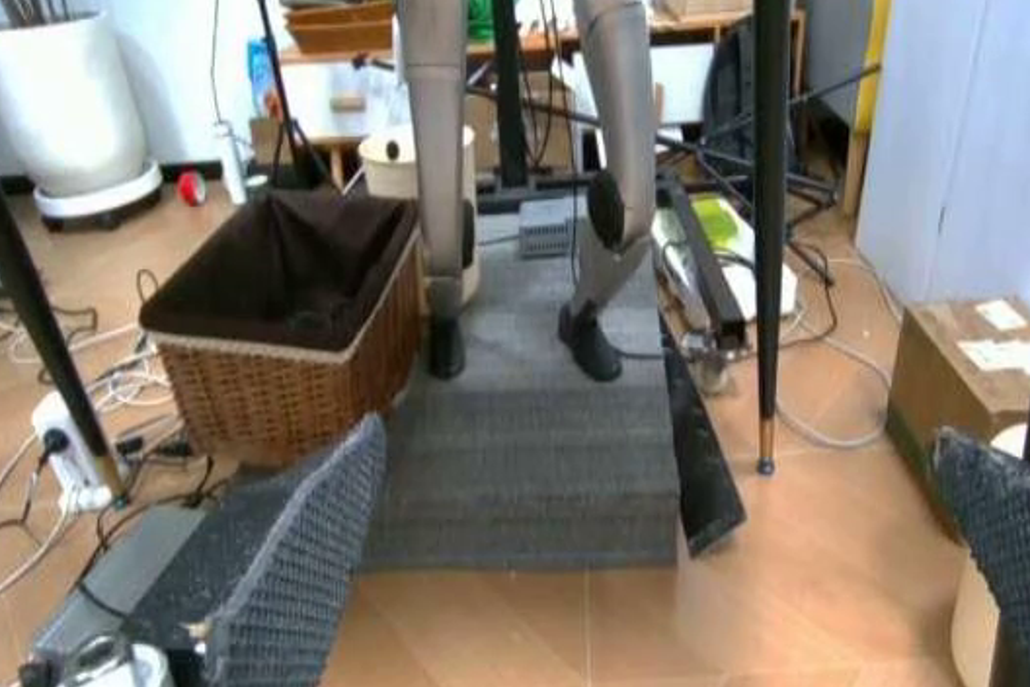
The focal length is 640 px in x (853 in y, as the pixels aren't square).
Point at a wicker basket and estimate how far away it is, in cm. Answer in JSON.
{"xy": [258, 404], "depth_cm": 106.1}
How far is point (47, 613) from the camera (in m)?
1.106
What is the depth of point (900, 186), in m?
1.730
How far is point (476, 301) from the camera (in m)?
1.552
